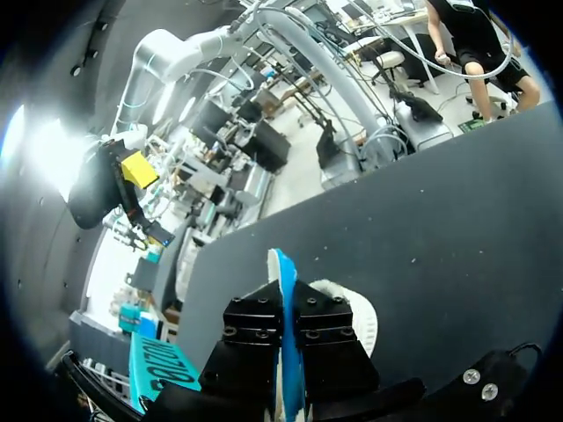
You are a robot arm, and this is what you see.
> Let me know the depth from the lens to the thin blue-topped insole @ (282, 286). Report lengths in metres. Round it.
0.09 metres
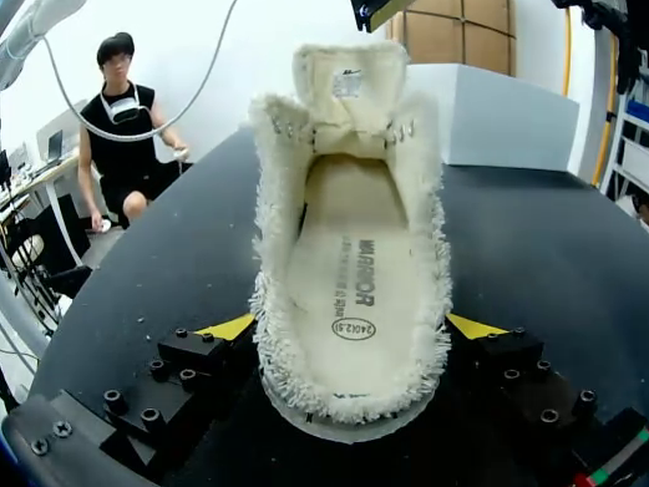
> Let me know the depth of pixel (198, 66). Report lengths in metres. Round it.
1.18 metres
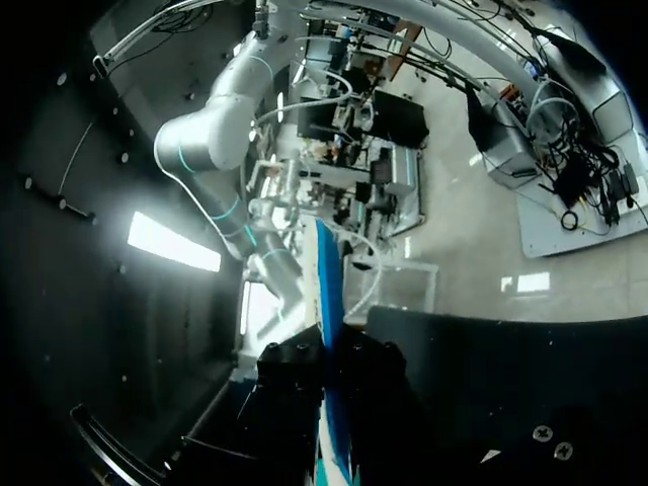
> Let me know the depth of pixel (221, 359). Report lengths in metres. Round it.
4.33 metres
